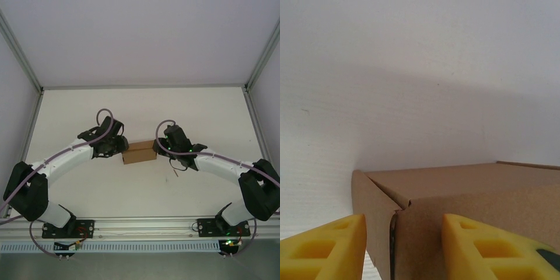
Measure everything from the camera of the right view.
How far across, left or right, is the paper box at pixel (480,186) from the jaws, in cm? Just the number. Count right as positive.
4.0
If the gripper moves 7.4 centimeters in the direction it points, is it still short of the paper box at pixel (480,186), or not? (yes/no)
no
